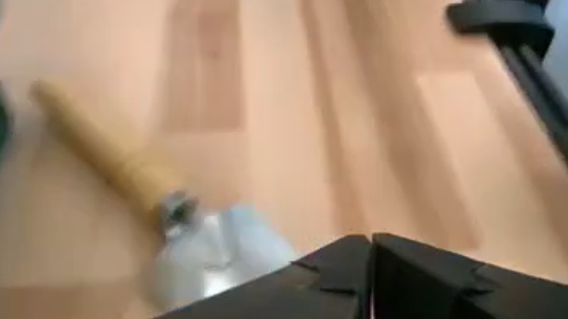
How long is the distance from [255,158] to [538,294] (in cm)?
17.1

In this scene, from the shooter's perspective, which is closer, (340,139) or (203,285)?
(203,285)

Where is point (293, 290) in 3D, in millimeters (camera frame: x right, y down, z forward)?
(1, 16, 62)

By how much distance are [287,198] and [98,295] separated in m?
0.077

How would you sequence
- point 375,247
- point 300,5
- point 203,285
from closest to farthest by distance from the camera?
1. point 375,247
2. point 203,285
3. point 300,5

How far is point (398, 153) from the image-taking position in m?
0.230

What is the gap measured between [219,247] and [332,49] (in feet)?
0.463

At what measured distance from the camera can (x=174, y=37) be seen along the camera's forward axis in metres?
0.290

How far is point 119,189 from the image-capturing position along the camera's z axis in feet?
0.691

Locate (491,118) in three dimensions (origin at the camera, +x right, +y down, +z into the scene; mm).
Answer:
(101, -20, 247)

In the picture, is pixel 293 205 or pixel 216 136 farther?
pixel 216 136

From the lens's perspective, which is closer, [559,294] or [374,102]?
[559,294]

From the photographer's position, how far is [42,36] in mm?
289

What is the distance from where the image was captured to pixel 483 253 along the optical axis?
19.3 centimetres

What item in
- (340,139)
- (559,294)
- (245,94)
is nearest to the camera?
(559,294)

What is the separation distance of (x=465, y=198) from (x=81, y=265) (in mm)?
151

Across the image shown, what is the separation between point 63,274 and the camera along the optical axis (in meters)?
0.188

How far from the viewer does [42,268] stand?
0.622 feet

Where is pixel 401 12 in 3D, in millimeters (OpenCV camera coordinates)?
(72, -89, 314)

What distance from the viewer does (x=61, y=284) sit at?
0.608 feet

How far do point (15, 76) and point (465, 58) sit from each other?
9.14 inches

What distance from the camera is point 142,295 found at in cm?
18.2

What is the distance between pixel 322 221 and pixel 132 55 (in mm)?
142
